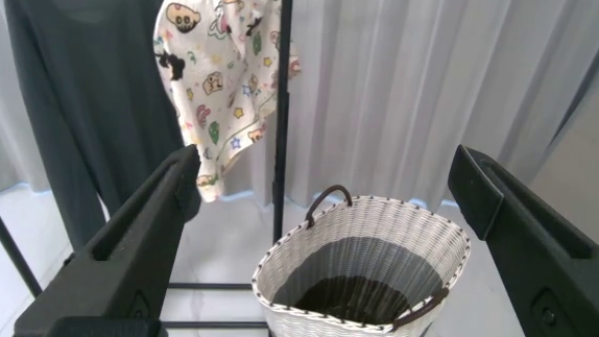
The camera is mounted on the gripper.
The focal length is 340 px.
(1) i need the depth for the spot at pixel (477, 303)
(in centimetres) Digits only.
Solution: 116.8
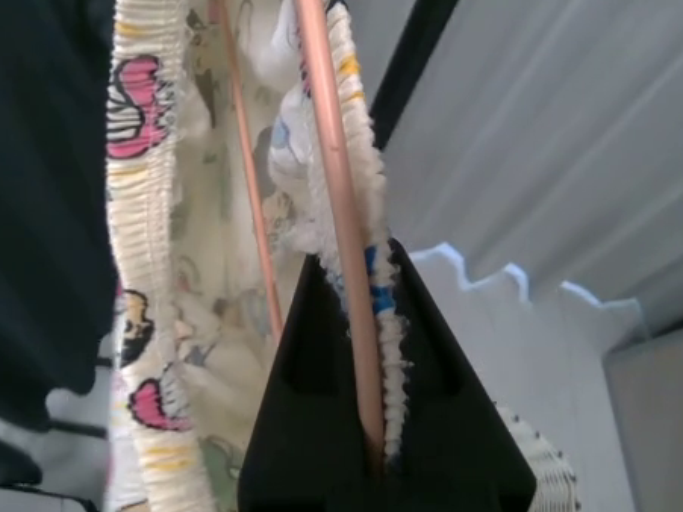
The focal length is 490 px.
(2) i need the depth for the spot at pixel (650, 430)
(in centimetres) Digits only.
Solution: 123.1
